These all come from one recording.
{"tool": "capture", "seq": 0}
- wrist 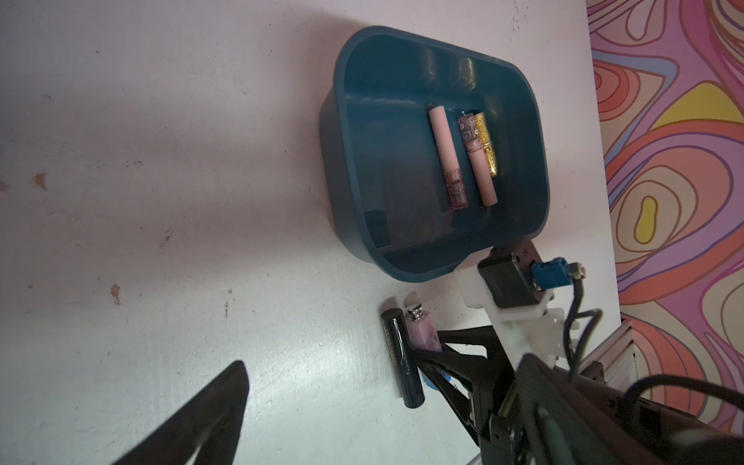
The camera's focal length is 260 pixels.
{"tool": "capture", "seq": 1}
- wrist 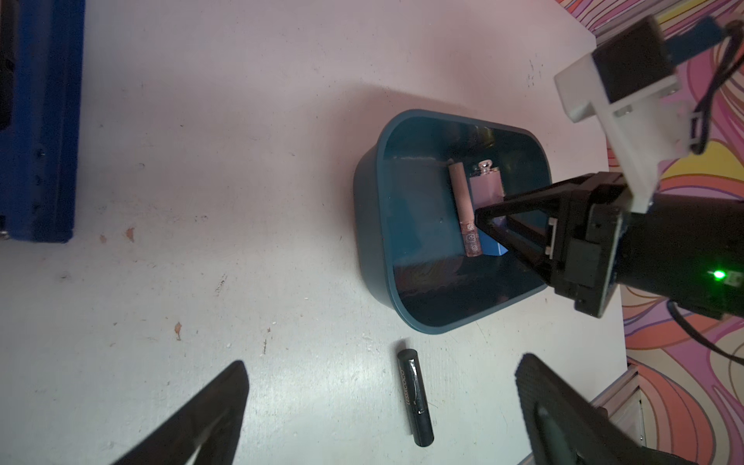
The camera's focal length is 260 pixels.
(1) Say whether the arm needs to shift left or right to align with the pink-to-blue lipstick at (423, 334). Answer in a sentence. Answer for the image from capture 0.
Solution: With the gripper as reference, the pink-to-blue lipstick at (423, 334) sits to the right.
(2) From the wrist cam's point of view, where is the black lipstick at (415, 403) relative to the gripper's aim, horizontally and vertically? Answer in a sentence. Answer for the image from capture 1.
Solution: The planar move that aligns the end effector with the black lipstick at (415, 403) is 1.6 inches to the right and 6.3 inches down.
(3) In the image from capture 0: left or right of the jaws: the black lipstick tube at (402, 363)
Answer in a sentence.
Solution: Measured against the claw, the black lipstick tube at (402, 363) lies right.
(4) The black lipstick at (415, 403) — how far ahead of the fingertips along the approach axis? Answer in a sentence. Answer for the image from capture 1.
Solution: Looking down the gripper's axis, the fingertips are behind the black lipstick at (415, 403) by 3.4 inches.
